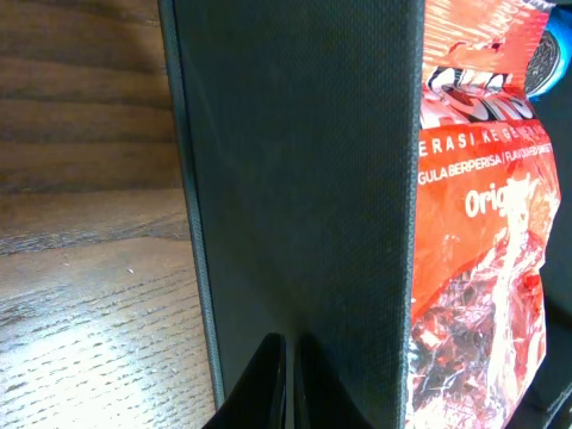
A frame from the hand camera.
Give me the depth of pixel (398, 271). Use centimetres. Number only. 7.2
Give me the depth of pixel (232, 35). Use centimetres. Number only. 9.3
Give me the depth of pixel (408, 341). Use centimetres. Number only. 7.6
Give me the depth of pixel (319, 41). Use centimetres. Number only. 7.3
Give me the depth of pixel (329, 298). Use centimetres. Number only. 8.7
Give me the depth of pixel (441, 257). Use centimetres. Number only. 10.1
